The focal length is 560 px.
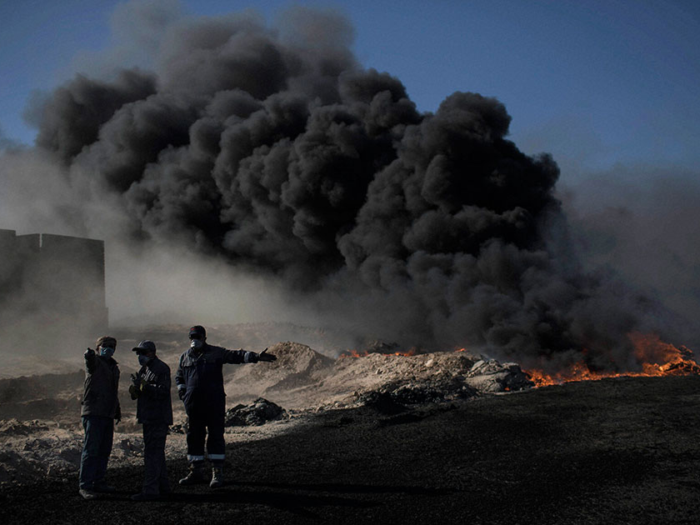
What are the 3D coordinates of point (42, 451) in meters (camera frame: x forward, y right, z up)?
(7.02, -3.85, -2.36)

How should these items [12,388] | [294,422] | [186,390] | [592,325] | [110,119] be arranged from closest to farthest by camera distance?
[186,390]
[294,422]
[12,388]
[592,325]
[110,119]

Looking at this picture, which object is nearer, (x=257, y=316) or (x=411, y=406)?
(x=411, y=406)

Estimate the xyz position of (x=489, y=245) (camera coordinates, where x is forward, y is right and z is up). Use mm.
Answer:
(23350, 5815, 711)

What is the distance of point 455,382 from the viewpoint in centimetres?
1332

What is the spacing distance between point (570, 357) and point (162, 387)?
14.5m

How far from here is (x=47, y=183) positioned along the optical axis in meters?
41.3

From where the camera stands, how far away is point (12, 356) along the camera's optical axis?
767 inches

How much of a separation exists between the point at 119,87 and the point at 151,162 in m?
8.80

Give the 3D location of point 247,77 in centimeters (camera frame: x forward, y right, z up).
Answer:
(4017, -736, 1321)

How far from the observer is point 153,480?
5542 mm

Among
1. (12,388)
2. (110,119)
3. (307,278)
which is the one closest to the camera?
(12,388)

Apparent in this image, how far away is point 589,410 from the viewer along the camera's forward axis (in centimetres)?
1014

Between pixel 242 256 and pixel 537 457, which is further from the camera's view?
pixel 242 256

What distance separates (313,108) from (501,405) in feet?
80.5

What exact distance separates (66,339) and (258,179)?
45.6ft

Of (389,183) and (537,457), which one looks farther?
(389,183)

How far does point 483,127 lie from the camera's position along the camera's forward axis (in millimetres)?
27208

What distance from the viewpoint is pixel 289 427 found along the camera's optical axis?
33.1ft

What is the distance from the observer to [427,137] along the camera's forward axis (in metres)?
26.1

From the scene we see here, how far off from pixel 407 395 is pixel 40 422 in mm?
7402

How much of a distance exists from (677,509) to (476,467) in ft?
7.15

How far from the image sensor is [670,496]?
5284 mm
